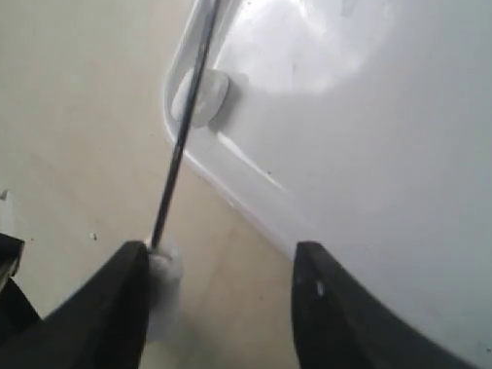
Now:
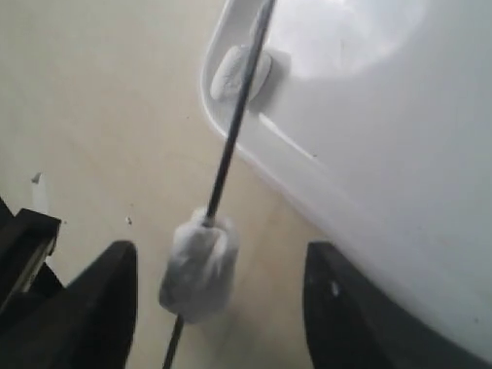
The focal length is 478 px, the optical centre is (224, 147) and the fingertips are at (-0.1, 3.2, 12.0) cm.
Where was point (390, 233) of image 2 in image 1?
[340, 249]
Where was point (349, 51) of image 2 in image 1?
[301, 73]
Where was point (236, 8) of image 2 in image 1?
[195, 31]
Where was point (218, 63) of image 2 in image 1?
[178, 84]
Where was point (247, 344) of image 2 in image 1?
[207, 360]
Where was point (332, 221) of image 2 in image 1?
[286, 238]
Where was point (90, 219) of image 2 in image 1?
[57, 236]
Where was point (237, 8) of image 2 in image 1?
[196, 31]
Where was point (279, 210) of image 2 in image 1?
[238, 229]
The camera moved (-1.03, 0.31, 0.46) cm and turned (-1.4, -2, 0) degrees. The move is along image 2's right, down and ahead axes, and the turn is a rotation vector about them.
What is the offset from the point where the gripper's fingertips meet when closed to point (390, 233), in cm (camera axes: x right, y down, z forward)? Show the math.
In image 1: (340, 249)
Lens distortion: small
With the camera's turn undone = (340, 249) rotated by (1.4, 2, 0) degrees = (357, 238)
Shift in x = 357 − 390 = -33 px
Pixels from centre = 357 − 224 = 133 px
Depth = (focal length × move right − pixels from centre × move ahead) / shift = (478 × (-1.03) − 133 × 0.46) / (-33) = (-492.34 − 61.18) / (-33) = -553.52 / (-33) = 16.8 cm
Right of the camera = (x − centre x) × depth / focal length = (390 − 224) × 16.8 / 478 = 5.8 cm
Down from the camera = (y − centre y) × depth / focal length = (233 − 147) × 16.8 / 478 = 3.0 cm
From the fingertips = (right, down, depth) − fingertips = (5.8, 3.0, 16.8) − (-0.1, 3.2, 12.0) = (5.9, -0.2, 4.8) cm
If I closed now, would that point be between the fingertips? no
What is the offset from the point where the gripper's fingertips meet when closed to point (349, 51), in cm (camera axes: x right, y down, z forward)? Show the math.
In image 1: (301, 73)
Lens distortion: small
With the camera's turn undone = (301, 73) rotated by (1.4, 2, 0) degrees = (319, 60)
Shift in x = 319 − 349 = -30 px
Pixels from centre = 319 − 224 = 95 px
Depth = (focal length × move right − pixels from centre × move ahead) / shift = (478 × (-1.03) − 95 × 0.46) / (-30) = (-492.34 − 43.7) / (-30) = -536.04 / (-30) = 17.9 cm
Right of the camera = (x − centre x) × depth / focal length = (349 − 224) × 17.9 / 478 = 4.7 cm
Down from the camera = (y − centre y) × depth / focal length = (51 − 147) × 17.9 / 478 = -3.6 cm
From the fingertips = (right, down, depth) − fingertips = (4.7, -3.6, 17.9) − (-0.1, 3.2, 12.0) = (4.8, -6.8, 5.9) cm
If I closed now, would that point be between the fingertips? no
